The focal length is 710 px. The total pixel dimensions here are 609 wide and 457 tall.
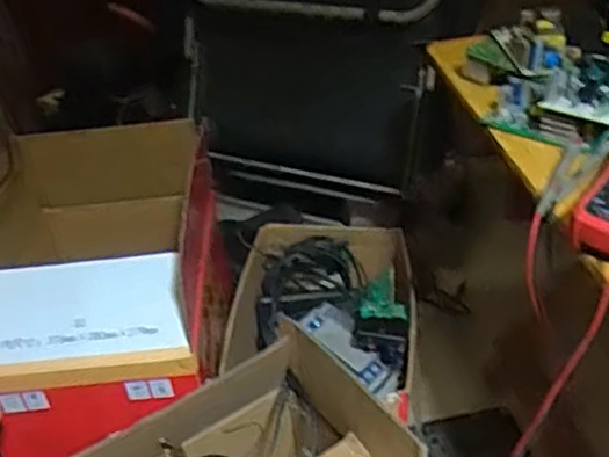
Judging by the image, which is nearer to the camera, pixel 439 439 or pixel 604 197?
pixel 604 197

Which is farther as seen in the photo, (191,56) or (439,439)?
(191,56)

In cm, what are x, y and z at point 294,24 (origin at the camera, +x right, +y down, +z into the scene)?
(-1.7, -34.0, 118.5)

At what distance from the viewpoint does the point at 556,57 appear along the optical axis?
2.388 feet

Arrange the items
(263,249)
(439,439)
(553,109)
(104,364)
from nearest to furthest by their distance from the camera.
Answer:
(553,109), (104,364), (439,439), (263,249)

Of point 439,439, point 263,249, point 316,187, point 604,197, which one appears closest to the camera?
point 604,197

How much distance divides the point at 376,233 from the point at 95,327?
1.652 ft

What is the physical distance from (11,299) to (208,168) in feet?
1.906

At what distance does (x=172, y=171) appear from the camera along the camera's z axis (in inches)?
44.16

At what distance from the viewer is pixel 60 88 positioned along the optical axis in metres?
1.613

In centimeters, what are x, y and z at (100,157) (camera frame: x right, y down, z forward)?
(-31.6, -11.1, 111.9)

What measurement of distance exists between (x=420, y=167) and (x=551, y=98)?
20.60 inches

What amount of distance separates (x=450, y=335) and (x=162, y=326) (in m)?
0.575

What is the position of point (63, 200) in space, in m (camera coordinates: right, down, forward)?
(-0.388, -0.046, 1.165)

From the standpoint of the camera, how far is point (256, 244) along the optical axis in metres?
1.181

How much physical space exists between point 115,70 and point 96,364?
844 mm

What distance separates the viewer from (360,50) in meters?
1.147

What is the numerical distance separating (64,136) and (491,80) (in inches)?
25.38

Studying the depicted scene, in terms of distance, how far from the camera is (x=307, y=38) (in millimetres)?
1179

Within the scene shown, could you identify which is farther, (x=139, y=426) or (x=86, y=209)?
(x=86, y=209)

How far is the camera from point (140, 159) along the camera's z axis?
1113mm

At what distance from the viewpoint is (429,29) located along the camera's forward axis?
1.110m

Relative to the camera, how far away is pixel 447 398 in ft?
3.776
